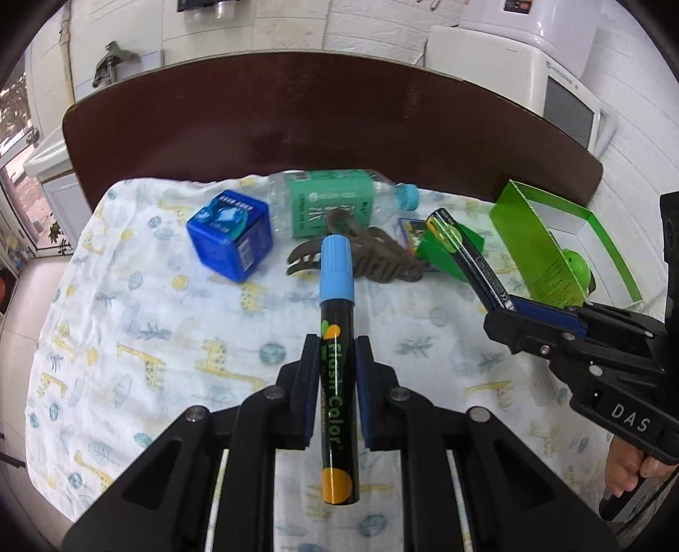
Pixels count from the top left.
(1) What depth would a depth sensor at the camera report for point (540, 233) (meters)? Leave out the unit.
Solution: 0.228
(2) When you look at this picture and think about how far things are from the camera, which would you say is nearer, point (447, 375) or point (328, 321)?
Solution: point (328, 321)
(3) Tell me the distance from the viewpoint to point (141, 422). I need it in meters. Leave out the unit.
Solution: 0.126
